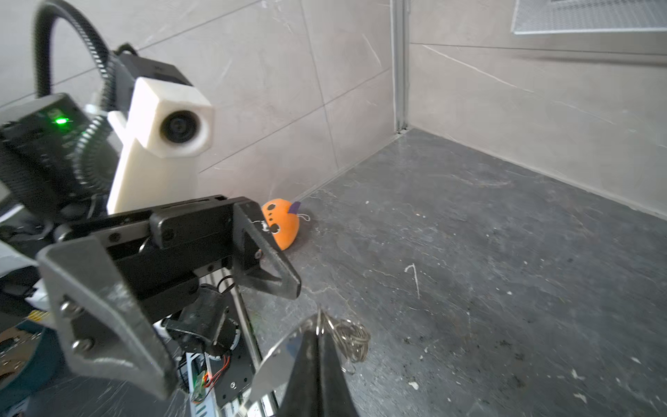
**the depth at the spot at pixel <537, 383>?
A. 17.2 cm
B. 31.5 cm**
B

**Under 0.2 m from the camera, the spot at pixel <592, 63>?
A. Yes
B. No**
B

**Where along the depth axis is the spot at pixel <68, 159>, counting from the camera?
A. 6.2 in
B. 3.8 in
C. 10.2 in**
A

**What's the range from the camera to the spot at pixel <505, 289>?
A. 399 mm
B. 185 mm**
A

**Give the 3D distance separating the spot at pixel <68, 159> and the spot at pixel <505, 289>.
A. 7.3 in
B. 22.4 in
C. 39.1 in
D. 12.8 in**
B

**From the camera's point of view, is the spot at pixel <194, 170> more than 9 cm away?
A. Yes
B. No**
A

